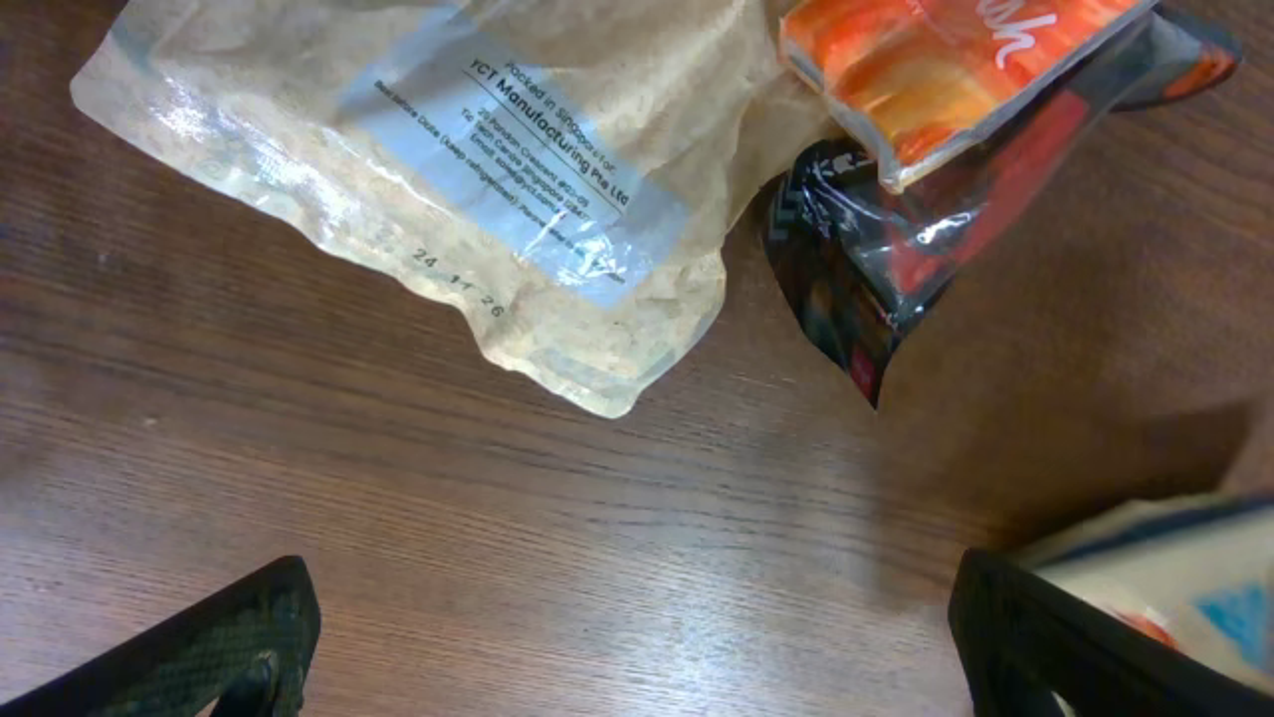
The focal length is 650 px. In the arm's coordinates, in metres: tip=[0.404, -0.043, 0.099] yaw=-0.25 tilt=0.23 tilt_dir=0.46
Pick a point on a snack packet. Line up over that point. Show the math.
Snack packet: at (926, 68)
Spot straight below the gripper: (578, 381)
Error right in the image ~ 0.073 m
Error up in the image ~ 0.079 m
Image right, in the arm's axes = (cos(yaw), sin(yaw)) = (cos(-0.25), sin(-0.25)) = (0.969, -0.247)
Image up, in the arm's axes = (-sin(yaw), cos(yaw)) = (0.247, 0.969)
Move = error right * image right + error up * image up = 0.073 * (0.969, -0.247) + 0.079 * (0.247, 0.969) = (0.090, 0.059) m
Goal = tip + move = (0.404, -0.043) + (0.090, 0.059) = (0.494, 0.016) m
Distance to move = sqrt(0.090**2 + 0.059**2) = 0.108 m
Lined up to begin with (within 0.02 m)? 0.108 >= 0.02, so no
